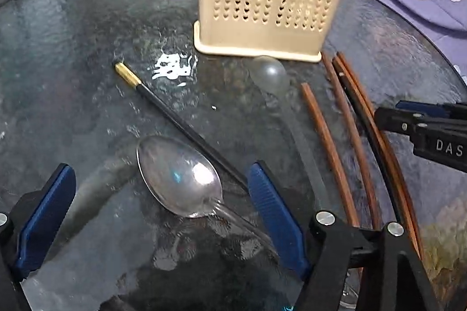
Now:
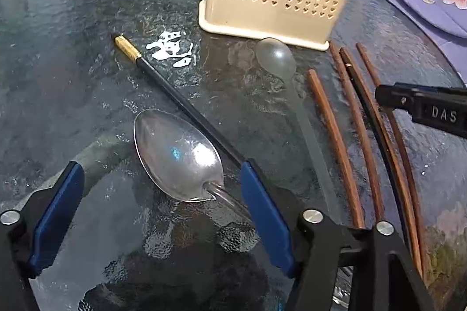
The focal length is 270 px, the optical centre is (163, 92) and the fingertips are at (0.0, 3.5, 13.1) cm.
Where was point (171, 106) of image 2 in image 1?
[171, 129]
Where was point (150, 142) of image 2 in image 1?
[153, 164]
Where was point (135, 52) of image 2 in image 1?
[135, 79]
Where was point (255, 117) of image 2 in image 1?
[252, 134]
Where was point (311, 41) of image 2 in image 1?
[303, 54]
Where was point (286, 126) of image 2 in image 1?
[281, 140]
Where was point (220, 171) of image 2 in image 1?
[219, 188]
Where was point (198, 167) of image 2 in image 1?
[198, 186]
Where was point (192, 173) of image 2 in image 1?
[192, 191]
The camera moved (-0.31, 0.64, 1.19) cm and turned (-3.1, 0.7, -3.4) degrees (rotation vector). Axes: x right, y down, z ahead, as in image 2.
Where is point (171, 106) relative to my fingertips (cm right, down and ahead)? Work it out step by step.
In image 1: (171, 129)
Lens distortion: small
With the camera's turn undone = (171, 129) rotated by (3.1, -0.7, 3.4) degrees = (166, 115)
Disparity in y = 115 - 106 = 9 px, too small to triangulate
Estimated depth ≈ 17.3 cm
Right of the camera = (x - centre x) · depth / focal length = (171 - 163) · 17.3 / 270 = 0.5 cm
Down from the camera = (y - centre y) · depth / focal length = (106 - 92) · 17.3 / 270 = 0.9 cm
From the fingertips = (right, down, depth) - fingertips = (0.5, 0.9, 17.3) - (0.0, 3.5, 13.1) = (0.5, -2.6, 4.2) cm
Would the fingertips close on that exact spot? no
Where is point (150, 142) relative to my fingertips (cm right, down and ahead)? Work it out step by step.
In image 1: (153, 164)
Lens distortion: small
With the camera's turn undone = (153, 164) rotated by (3.1, -0.7, 3.4) degrees = (146, 148)
Disparity in y = 148 - 142 = 6 px, too small to triangulate
Estimated depth ≈ 13.3 cm
Right of the camera = (x - centre x) · depth / focal length = (150 - 163) · 13.3 / 270 = -0.6 cm
Down from the camera = (y - centre y) · depth / focal length = (142 - 92) · 13.3 / 270 = 2.5 cm
From the fingertips = (right, down, depth) - fingertips = (-0.6, 2.5, 13.3) - (0.0, 3.5, 13.1) = (-0.6, -1.0, 0.2) cm
Would the fingertips close on that exact spot? maybe
